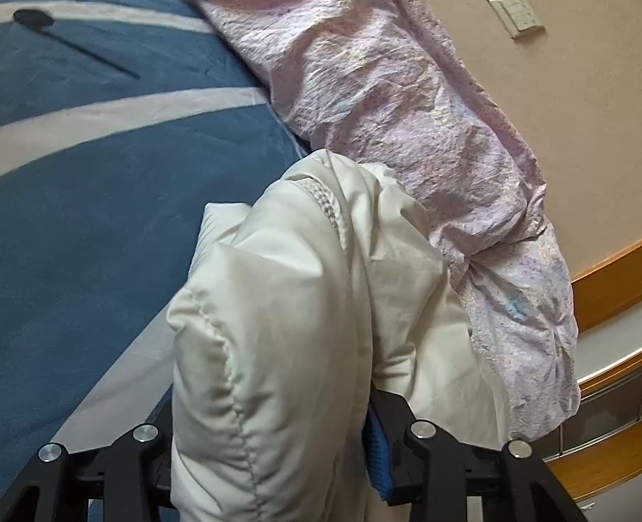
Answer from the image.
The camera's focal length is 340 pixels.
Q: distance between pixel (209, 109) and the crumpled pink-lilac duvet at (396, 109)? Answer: 25.5 cm
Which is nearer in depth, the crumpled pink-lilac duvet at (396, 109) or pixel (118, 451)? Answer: Pixel (118, 451)
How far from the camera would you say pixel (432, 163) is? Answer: 42.8 cm
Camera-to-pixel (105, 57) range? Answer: 17.9 cm
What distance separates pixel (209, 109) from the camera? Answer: 27.5 cm
